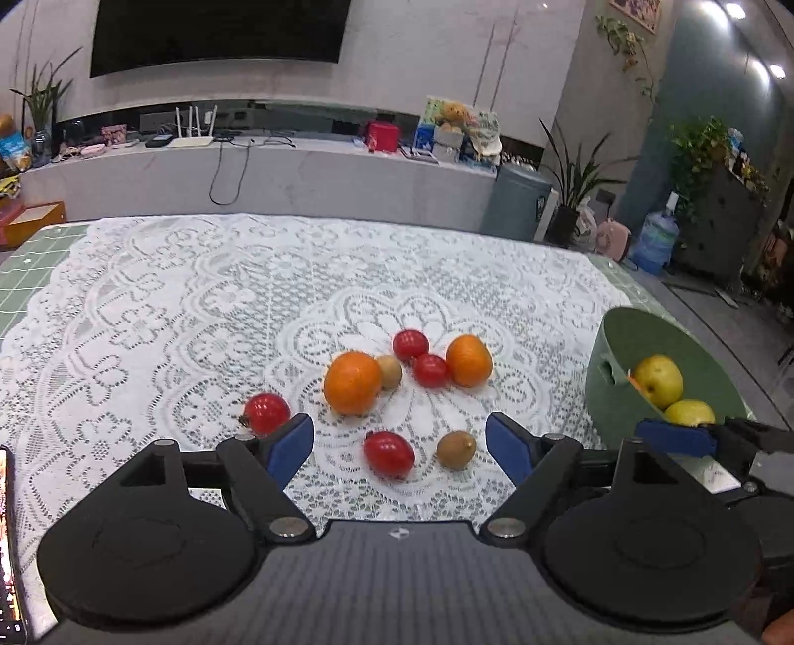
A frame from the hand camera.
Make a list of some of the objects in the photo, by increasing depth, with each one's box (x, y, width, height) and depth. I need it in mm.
red cherry tomato: [363, 431, 52, 46], 225 mm
red cherry tomato: [240, 393, 50, 43], 228 mm
small brown fruit: [436, 431, 41, 39], 238 mm
orange fruit: [323, 351, 59, 64], 247 mm
yellow pear: [665, 399, 51, 28], 264 mm
small brown fruit: [376, 355, 27, 35], 288 mm
orange fruit: [446, 334, 47, 53], 298 mm
red cherry tomato: [412, 354, 38, 34], 299 mm
yellow pear: [631, 355, 52, 55], 305 mm
red cherry tomato: [393, 329, 36, 33], 316 mm
green bowl: [586, 307, 161, 142], 347 mm
white router: [167, 104, 50, 44], 1254 mm
gray trash can: [480, 164, 71, 77], 1430 mm
red box: [366, 122, 34, 30], 1483 mm
green potted plant: [540, 120, 98, 126], 1741 mm
blue water jug: [629, 192, 50, 83], 1959 mm

